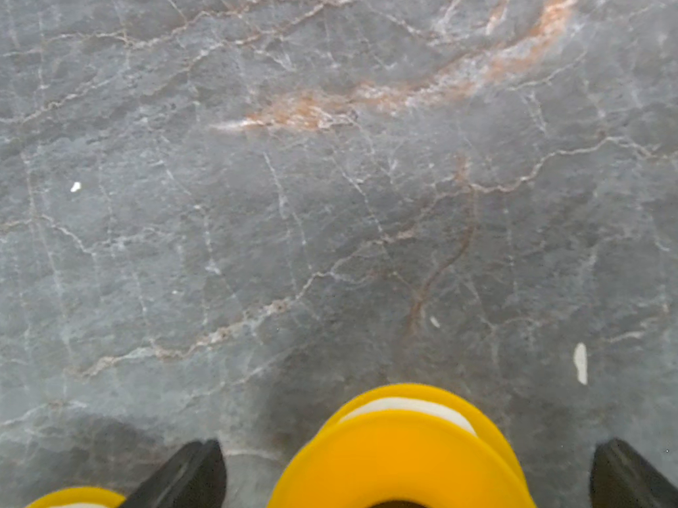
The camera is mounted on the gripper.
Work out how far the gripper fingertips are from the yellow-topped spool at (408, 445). 1.1 centimetres
